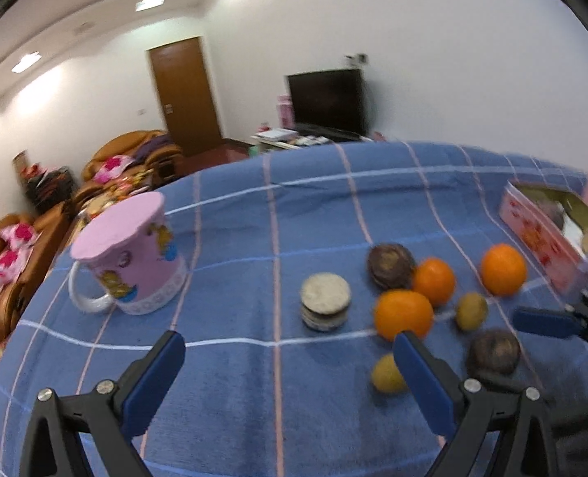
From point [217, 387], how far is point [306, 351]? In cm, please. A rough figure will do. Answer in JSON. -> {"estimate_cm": 6}
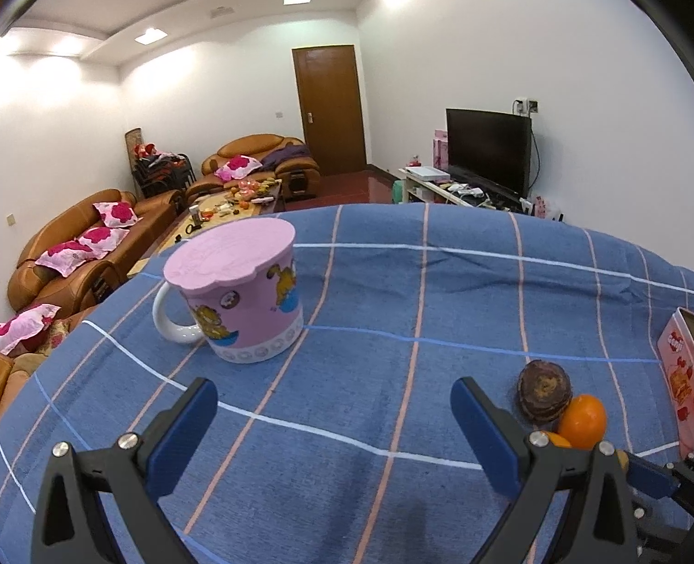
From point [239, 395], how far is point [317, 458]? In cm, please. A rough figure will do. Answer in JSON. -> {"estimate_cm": 7}
